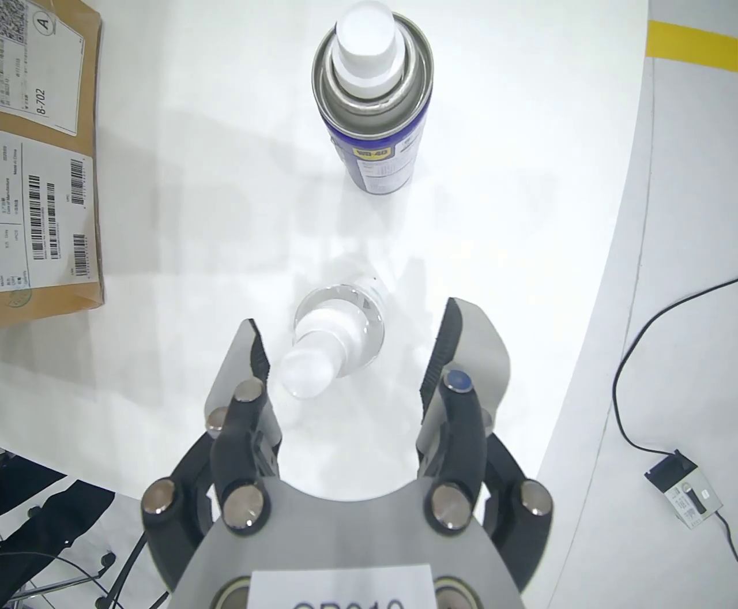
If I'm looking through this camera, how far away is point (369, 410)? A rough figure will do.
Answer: Approximately 0.23m
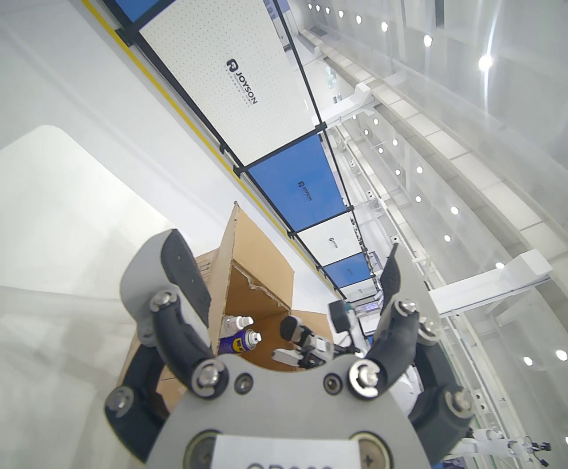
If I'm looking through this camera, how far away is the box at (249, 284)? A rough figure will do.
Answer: Approximately 0.47m
